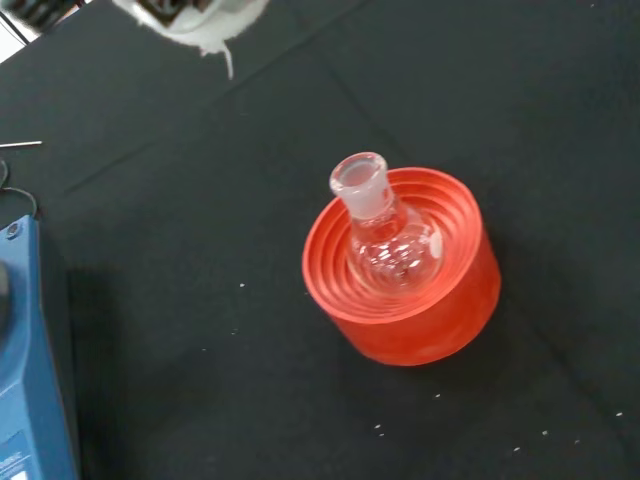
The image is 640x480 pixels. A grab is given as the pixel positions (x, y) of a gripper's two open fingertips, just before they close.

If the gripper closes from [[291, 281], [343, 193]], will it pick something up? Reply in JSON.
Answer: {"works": false, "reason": "slips"}

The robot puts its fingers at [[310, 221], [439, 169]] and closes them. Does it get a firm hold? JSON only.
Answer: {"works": true}

